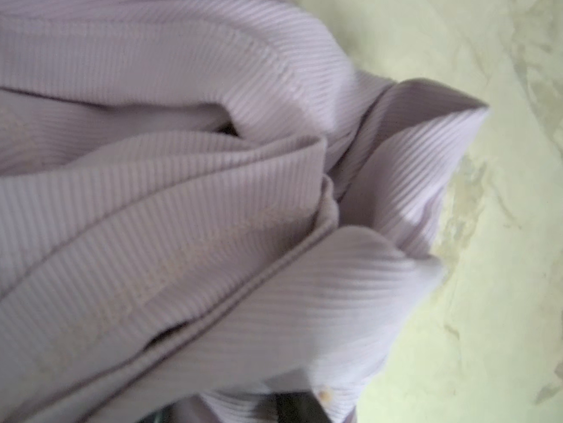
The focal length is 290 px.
**Question:** camera to the spot at (73, 34) distance pls
Reply in plain English.
**Answer:** Depth: 7.3cm.

**Question:** Tell me the distance between the camera and the spot at (115, 13). Reply in plain English.
**Answer:** Approximately 7.8cm.

**Question:** Quick one: depth of the spot at (445, 165)? Reply in plain English.
**Answer:** I'd estimate 9.4cm.

**Question:** Roughly how far is the spot at (476, 232) from the spot at (445, 165) in the actual scene? Reply in plain English.
**Answer:** 13.4cm or so.

**Question:** closer one? the spot at (505, 230) / the spot at (408, 64)
Reply in plain English.
**Answer:** the spot at (408, 64)

**Question:** From the camera's point of view, is the spot at (70, 57) or the spot at (476, 232) farther away? Reply in plain English.
**Answer:** It would be the spot at (476, 232).

